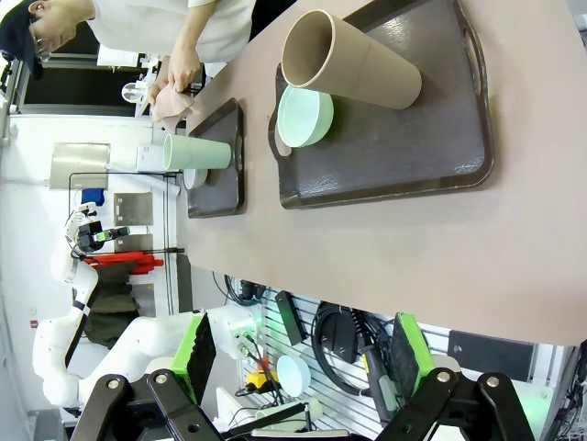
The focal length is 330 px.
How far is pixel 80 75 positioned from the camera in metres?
3.40

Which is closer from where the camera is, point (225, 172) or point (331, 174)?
point (331, 174)

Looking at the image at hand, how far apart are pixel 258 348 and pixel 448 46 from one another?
91.7 cm

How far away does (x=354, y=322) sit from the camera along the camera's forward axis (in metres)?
0.66

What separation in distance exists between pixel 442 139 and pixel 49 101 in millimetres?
4632

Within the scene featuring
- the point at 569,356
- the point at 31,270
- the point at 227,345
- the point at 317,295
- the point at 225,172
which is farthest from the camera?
the point at 31,270

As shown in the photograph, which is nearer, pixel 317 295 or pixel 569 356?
pixel 569 356

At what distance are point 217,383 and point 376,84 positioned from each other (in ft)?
12.52

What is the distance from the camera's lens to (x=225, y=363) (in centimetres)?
323.8

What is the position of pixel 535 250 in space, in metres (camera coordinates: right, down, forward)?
(0.239, 0.022, 0.275)

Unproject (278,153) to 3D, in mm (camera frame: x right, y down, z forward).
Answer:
(-35, -136, 597)

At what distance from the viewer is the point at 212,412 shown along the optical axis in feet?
12.22

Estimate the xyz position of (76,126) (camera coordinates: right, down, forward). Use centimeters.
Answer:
(-280.9, -129.9, 343.6)

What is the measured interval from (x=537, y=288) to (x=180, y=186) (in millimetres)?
4475

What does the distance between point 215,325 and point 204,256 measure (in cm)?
21.7

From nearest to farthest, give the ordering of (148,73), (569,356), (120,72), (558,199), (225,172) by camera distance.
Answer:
(558,199), (569,356), (225,172), (148,73), (120,72)

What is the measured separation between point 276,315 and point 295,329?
11.2cm

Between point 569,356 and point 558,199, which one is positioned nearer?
point 558,199

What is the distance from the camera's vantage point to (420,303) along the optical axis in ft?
1.30

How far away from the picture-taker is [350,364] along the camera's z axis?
0.70m

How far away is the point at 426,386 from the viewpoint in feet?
0.28

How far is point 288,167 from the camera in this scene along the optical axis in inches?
23.50

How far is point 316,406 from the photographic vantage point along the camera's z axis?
0.78 metres
